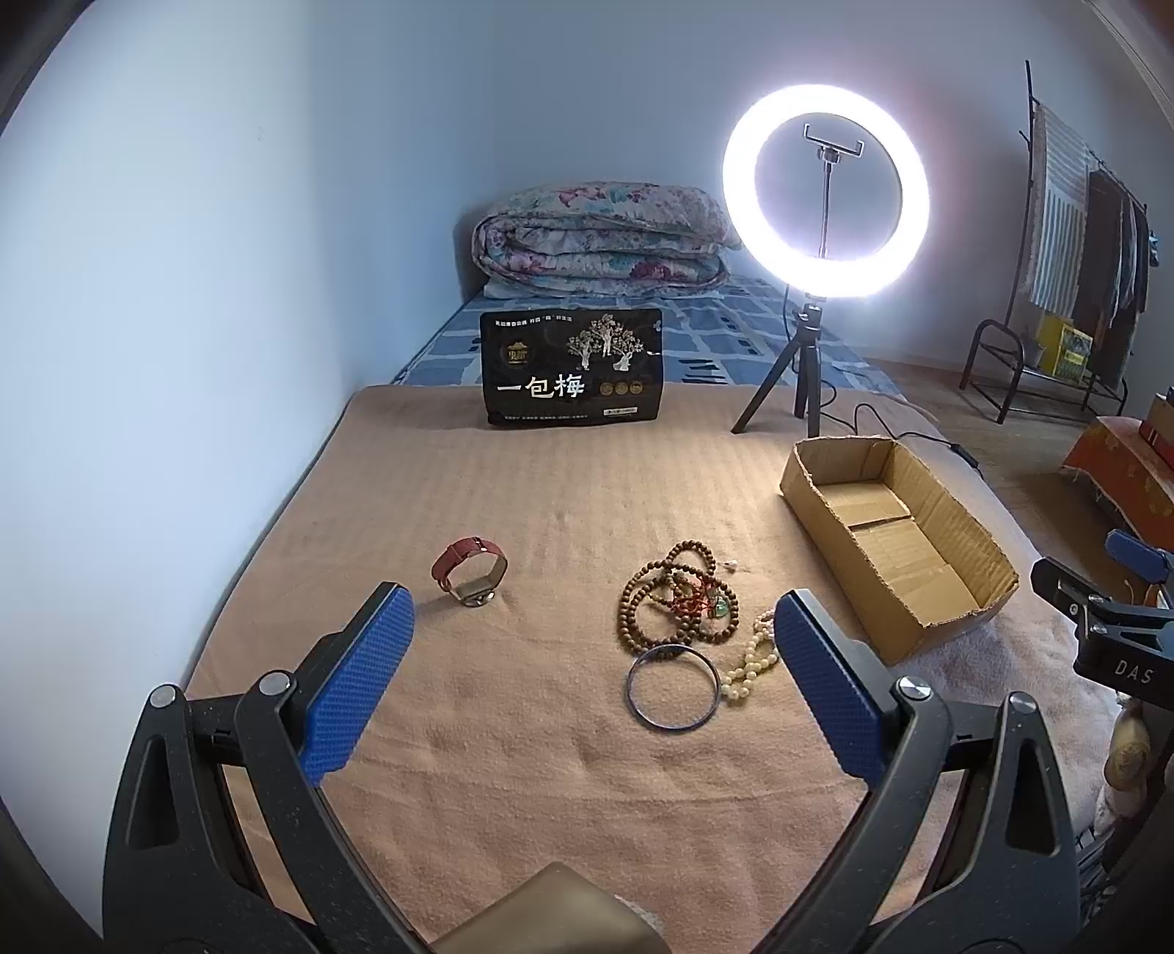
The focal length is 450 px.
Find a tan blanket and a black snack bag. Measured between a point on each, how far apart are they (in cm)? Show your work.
Tan blanket: pixel (503, 756), depth ~ 26.0 cm
Black snack bag: pixel (552, 365), depth ~ 57.3 cm
Gap across the image ~ 32.7 cm
Depth gap = 57.3 - 26.0 = 31.3 cm
Distance = sqrt(gap across the image**2 + depth gap**2) = sqrt(32.7**2 + 31.3**2) = 45.3 cm
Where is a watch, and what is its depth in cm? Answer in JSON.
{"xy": [478, 591], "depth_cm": 37.6}
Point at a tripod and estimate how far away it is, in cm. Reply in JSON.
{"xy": [805, 343], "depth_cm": 51.2}
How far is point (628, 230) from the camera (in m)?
1.11
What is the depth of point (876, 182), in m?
0.37
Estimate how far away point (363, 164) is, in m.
0.56
